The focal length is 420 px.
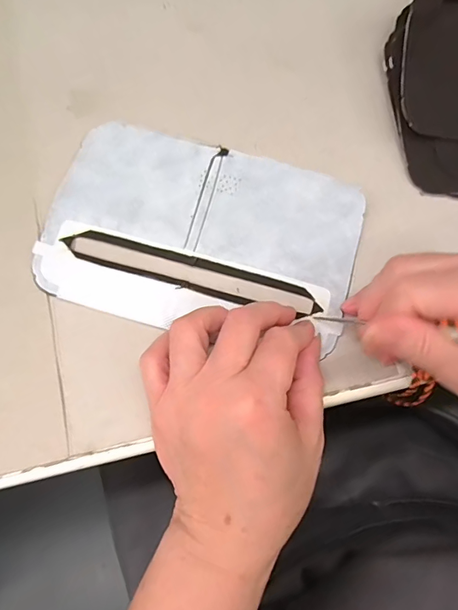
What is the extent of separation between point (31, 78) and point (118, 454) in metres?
0.27

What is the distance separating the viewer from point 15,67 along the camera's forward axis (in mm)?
306

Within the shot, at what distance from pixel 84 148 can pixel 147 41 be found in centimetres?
10.1

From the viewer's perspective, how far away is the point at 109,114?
0.977 feet

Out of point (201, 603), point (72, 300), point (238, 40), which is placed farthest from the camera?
point (238, 40)

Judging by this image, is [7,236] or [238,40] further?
[238,40]

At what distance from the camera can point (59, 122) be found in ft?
0.97

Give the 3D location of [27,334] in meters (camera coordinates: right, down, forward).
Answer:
(-0.121, 0.018, 0.253)

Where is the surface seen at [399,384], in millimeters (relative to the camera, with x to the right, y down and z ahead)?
(103, 48, 253)

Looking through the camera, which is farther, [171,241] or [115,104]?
[115,104]

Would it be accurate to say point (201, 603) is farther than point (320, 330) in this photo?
No

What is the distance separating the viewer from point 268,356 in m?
0.21

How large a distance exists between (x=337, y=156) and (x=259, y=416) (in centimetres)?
19.7

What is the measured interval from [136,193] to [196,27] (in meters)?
0.15

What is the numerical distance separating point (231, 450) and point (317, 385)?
0.07 metres

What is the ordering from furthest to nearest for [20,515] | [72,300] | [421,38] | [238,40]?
[20,515] → [238,40] → [421,38] → [72,300]

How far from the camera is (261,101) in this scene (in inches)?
12.04

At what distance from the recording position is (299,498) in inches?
8.08

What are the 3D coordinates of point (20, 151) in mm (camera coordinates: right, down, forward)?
(-144, -106, 289)

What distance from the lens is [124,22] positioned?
1.041 ft

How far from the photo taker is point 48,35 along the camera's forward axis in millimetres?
311

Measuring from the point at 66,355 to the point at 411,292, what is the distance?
19.5 cm

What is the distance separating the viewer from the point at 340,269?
271 mm
